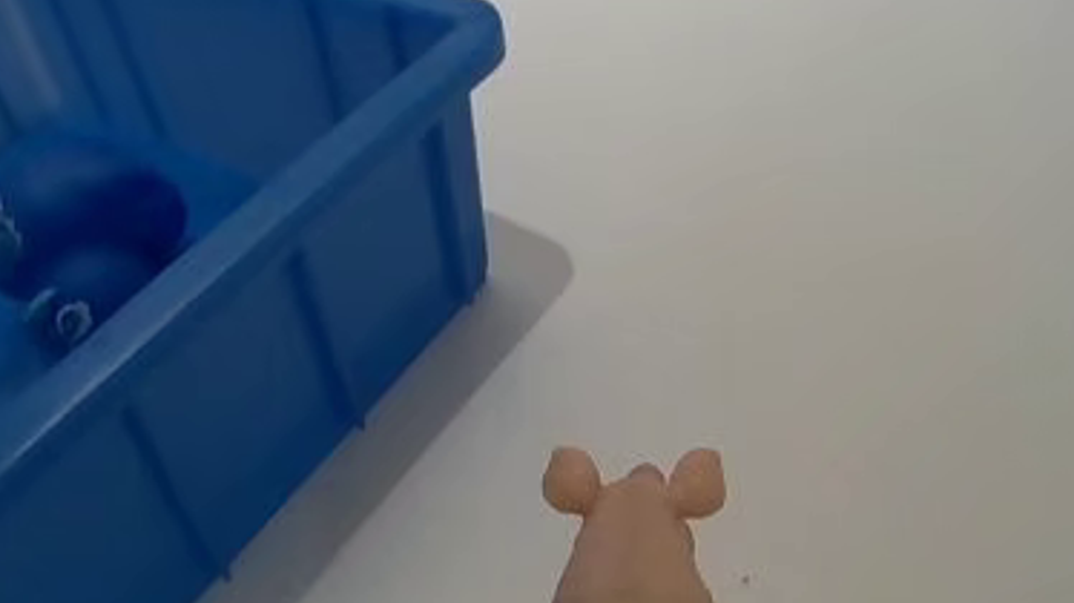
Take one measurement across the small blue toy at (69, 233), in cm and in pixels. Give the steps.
Physical size ≈ 4.3 cm
Endpoints: (3, 292), (144, 169)
Size in the image = √((144 − 3)² + (292 − 169)²) = 187 px
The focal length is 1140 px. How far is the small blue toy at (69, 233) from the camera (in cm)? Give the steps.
Distance = focal length × physical size / size in the image = 1140 × 4.3 / 187 = 26.2 cm
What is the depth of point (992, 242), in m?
0.301
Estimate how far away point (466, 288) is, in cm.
28.2
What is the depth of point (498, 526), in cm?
24.5
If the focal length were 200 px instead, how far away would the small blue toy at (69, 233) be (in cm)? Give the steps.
Distance = focal length × physical size / size in the image = 200 × 4.3 / 187 = 4.6 cm
